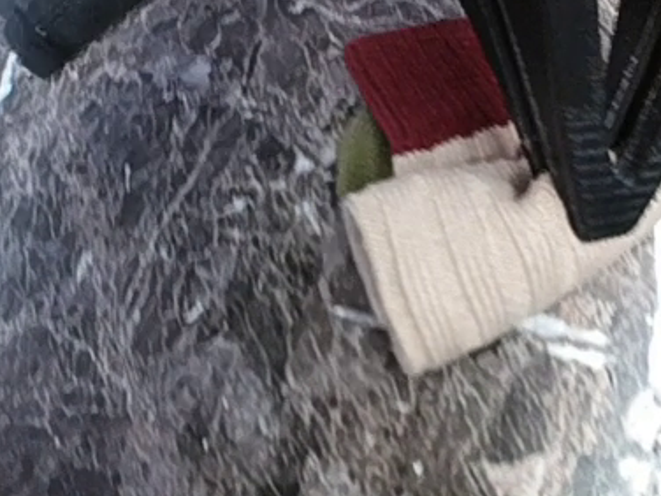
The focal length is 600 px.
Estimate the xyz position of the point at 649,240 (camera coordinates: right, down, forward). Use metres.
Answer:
(0.084, -0.003, 0.144)

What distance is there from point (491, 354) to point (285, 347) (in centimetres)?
5.1

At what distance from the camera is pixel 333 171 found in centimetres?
16.6

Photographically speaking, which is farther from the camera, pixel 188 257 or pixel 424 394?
pixel 188 257

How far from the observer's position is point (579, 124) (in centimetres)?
10.1

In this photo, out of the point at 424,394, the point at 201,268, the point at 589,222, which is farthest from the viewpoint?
the point at 201,268

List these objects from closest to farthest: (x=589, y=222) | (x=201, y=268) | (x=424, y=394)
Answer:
(x=589, y=222) → (x=424, y=394) → (x=201, y=268)

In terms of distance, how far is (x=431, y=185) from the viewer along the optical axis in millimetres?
122

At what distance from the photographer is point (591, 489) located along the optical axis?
0.412 ft

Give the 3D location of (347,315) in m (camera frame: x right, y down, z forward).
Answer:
(0.004, 0.017, 0.151)

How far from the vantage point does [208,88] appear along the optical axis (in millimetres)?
184

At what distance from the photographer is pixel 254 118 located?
0.579ft

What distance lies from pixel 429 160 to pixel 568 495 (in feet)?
0.282

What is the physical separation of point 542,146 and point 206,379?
0.099 metres

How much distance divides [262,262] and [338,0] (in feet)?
0.302

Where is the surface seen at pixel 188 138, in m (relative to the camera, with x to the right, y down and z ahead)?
(-0.043, -0.033, 0.178)

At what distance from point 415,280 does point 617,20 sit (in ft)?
0.239

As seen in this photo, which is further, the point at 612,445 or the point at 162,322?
the point at 162,322

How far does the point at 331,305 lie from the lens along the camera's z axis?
15.2 cm

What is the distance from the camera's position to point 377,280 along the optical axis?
0.118 metres

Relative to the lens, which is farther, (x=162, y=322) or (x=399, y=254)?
(x=162, y=322)

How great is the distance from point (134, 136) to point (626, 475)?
17.0 centimetres

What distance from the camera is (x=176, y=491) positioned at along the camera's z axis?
14.2 centimetres
